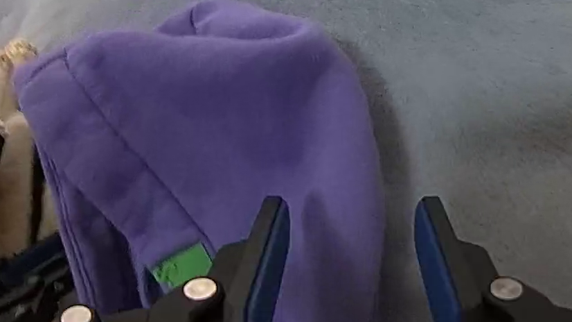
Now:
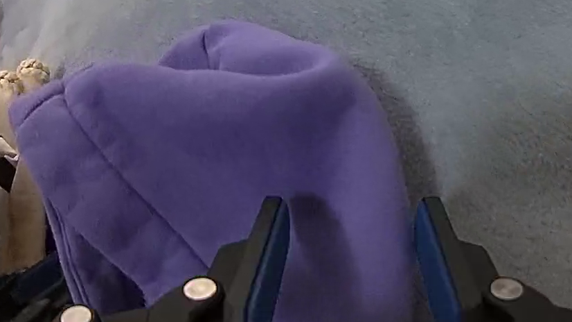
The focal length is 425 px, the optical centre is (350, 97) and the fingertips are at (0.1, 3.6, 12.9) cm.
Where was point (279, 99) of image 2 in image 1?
[262, 59]
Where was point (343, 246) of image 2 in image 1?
[323, 216]
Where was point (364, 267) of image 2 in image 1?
[343, 239]
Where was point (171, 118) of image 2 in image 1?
[166, 78]
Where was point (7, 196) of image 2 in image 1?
out of view
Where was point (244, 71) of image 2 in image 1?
[234, 36]
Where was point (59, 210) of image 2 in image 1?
[57, 164]
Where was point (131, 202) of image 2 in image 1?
[125, 158]
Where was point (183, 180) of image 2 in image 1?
[172, 134]
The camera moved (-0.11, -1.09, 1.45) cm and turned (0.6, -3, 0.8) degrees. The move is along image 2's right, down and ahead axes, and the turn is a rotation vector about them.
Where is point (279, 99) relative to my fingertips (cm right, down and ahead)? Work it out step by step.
Same point in image 1: (262, 59)
Lens distortion: small
Corrected for the turn = (262, 59) rotated by (-0.6, 3, -0.8) degrees = (285, 65)
Disparity in y = 65 - 99 = -34 px
Pixels from centre = 65 - 97 = -32 px
Depth = (focal length * move down - pixels from centre * move ahead) / disparity = (425 * (-1.09) - (-32) * 1.45) / (-34) = (-463.25 - (-46.4)) / (-34) = -416.85 / (-34) = 12.3 cm
Right of the camera = (x - centre x) * depth / focal length = (279 - 350) * 12.3 / 425 = -2.1 cm
Down from the camera = (y - centre y) * depth / focal length = (99 - 97) * 12.3 / 425 = 0.1 cm
From the fingertips = (right, down, depth) - fingertips = (-2.1, 0.1, 12.3) - (0.1, 3.6, 12.9) = (-2.2, -3.5, -0.6) cm
If I closed now, would that point be between the fingertips? no
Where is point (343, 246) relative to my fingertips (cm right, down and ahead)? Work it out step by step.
Same point in image 1: (323, 216)
Lens distortion: too large to triangulate
Depth by eye: about 12.2 cm
Right of the camera: about -0.2 cm
Down from the camera: about 4.5 cm
From the fingertips = (right, down, depth) - fingertips = (-0.2, 4.5, 12.2) - (0.1, 3.6, 12.9) = (-0.3, 0.9, -0.7) cm
If I closed now, would that point be between the fingertips? yes
